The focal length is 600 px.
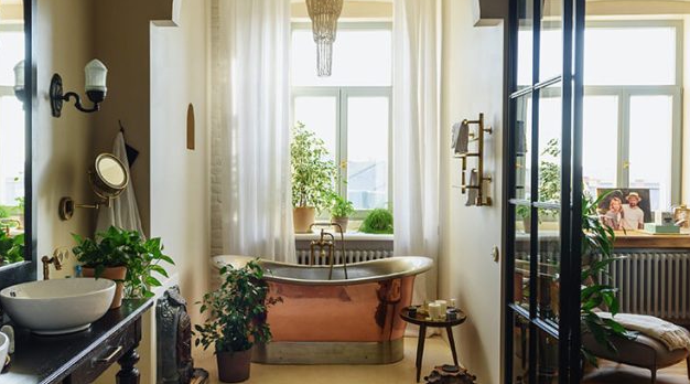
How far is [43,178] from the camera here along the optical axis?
2650mm

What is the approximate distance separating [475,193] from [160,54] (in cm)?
209

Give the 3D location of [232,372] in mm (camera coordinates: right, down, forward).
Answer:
(-734, 1168, 3852)

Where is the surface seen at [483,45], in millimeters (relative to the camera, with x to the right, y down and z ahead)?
(839, -888, 3650)

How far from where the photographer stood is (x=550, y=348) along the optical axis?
9.01 feet

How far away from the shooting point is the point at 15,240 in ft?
7.81

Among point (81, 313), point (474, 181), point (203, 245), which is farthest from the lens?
point (203, 245)

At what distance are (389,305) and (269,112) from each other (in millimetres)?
1899

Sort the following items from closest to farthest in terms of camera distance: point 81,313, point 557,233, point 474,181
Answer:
1. point 81,313
2. point 557,233
3. point 474,181

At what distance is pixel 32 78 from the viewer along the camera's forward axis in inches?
97.0

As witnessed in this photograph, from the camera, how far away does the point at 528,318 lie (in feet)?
9.69

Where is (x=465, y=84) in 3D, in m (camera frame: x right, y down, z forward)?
(0.84, -0.75, 4.19)

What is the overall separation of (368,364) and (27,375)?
2938 mm

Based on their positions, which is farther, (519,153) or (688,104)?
(688,104)

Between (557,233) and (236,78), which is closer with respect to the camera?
(557,233)

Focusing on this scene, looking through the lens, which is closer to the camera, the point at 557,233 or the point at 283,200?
the point at 557,233

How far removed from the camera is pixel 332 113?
5506mm

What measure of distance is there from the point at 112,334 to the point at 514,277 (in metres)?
2.01

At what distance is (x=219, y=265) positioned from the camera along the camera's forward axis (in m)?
4.25

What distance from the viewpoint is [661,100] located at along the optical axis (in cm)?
558

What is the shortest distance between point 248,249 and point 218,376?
1.28 m

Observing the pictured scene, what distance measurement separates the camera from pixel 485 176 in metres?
3.63

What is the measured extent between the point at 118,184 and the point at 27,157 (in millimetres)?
568
